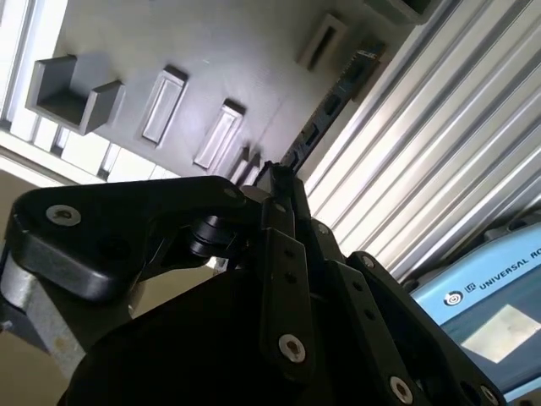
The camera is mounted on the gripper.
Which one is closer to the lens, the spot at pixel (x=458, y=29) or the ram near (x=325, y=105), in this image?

ram near (x=325, y=105)

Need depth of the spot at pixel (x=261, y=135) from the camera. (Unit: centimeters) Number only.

25.9

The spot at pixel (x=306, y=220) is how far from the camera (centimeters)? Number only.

12.5

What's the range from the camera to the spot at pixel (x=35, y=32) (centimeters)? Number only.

23.1

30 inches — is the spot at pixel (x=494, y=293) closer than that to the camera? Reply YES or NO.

YES

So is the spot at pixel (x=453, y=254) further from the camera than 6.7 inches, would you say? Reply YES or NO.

YES

